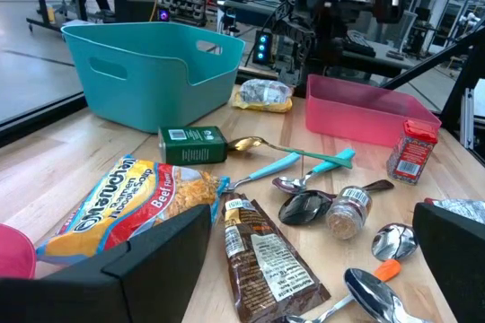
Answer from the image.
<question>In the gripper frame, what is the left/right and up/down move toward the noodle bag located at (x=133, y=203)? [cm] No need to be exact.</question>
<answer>Shift 14 cm to the left and 6 cm down.</answer>
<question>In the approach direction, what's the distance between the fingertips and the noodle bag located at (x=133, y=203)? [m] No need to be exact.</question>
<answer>Roughly 0.12 m ahead of the tips.</answer>
